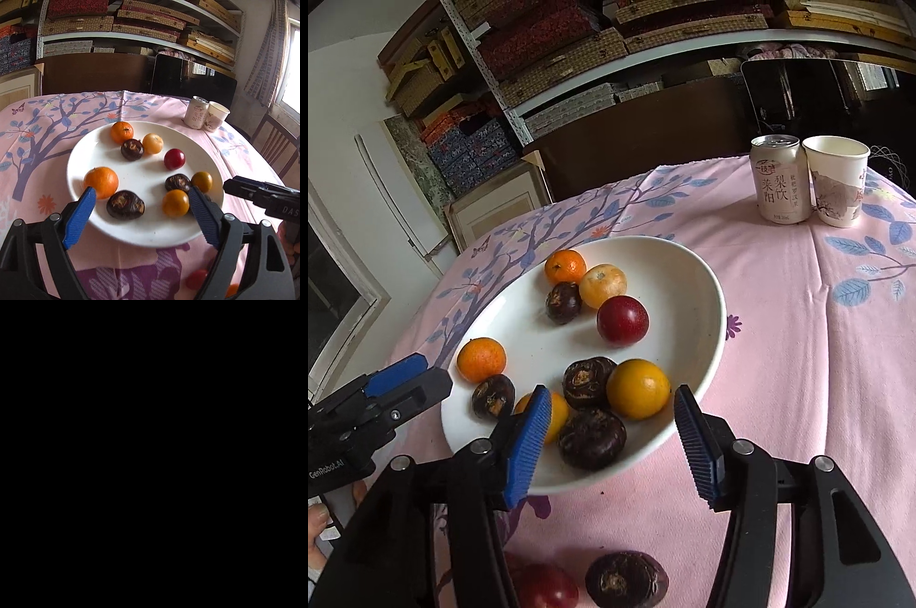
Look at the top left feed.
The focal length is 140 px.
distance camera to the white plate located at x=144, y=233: 152 mm
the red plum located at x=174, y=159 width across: 40 mm
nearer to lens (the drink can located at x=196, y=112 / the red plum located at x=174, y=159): the red plum
